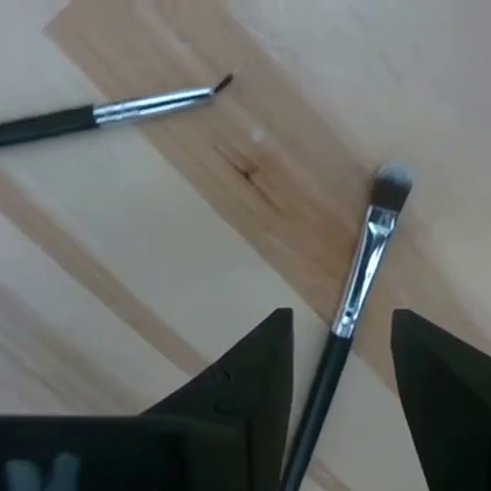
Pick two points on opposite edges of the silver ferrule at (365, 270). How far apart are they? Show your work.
Real size ≈ 4.0 cm
Opposite edges: (345, 337), (384, 209)
Size in pixels = √((384 - 345)² + (337 - 209)²) = 134 px
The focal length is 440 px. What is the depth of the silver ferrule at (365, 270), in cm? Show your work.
Distance from the camera = focal length × real size / size in pixels = 440 × 4.0 / 134 = 13.1 cm
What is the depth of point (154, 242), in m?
0.12
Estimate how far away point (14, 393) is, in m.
0.13
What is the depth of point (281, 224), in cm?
12.3
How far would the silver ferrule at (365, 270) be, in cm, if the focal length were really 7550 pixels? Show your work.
Distance from the camera = focal length × real size / size in pixels = 7550 × 4.0 / 134 = 225.4 cm
